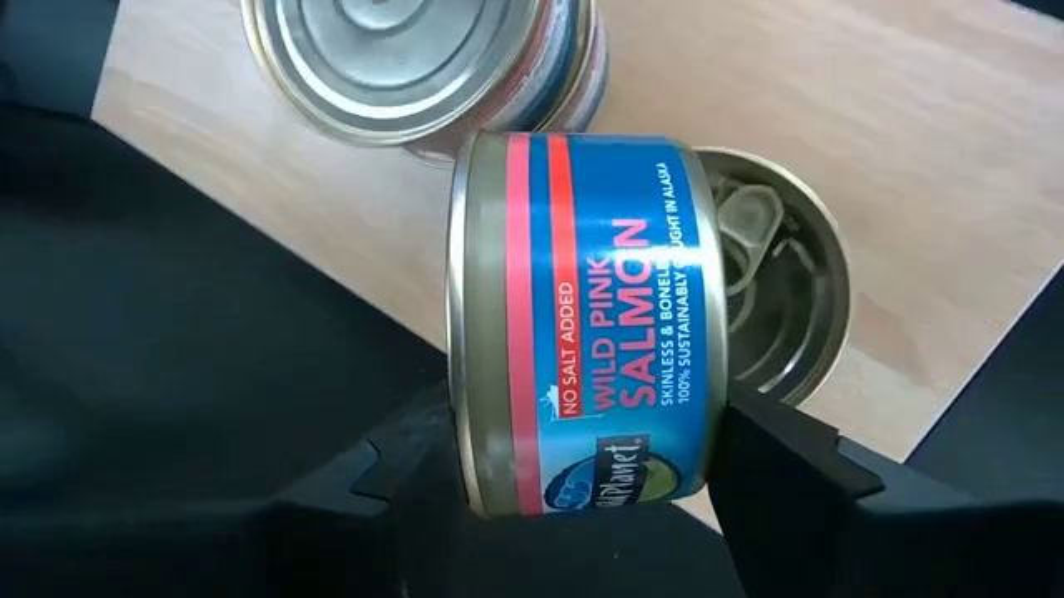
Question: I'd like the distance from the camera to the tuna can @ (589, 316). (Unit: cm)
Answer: Approximately 8.2 centimeters

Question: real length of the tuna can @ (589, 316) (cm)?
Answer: Approximately 6.5 centimeters

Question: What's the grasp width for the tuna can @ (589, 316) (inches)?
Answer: Approximately 1.7 inches

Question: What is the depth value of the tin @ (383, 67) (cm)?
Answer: Approximately 13.5 centimeters

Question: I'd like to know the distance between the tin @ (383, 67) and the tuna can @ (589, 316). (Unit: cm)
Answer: Approximately 9.4 centimeters

